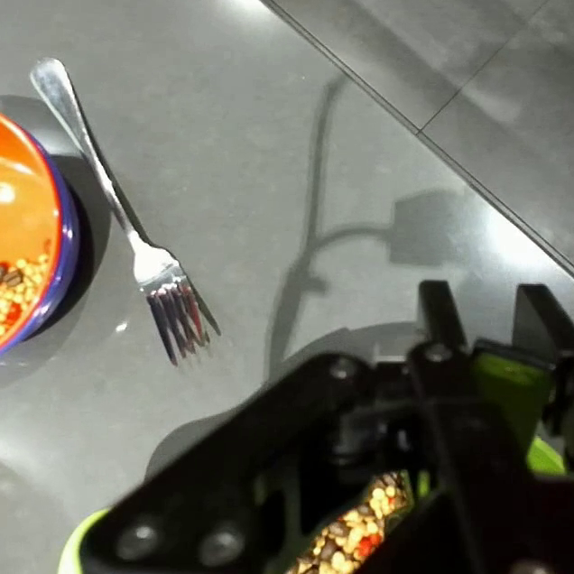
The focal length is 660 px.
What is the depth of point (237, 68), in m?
0.38
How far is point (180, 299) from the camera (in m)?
0.36
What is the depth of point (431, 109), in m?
1.28
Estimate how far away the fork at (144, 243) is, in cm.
39.2
